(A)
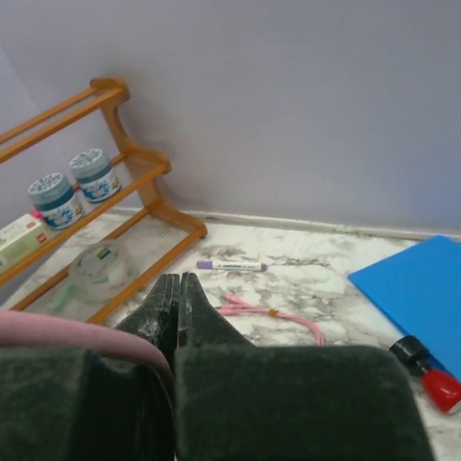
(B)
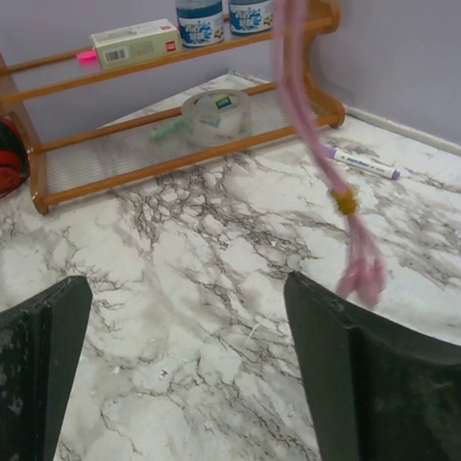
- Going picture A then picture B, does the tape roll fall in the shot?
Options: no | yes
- no
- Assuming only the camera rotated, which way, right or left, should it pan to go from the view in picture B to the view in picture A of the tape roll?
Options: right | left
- right
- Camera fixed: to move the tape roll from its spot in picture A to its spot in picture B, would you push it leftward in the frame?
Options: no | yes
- no
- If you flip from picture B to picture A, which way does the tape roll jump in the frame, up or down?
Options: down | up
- down
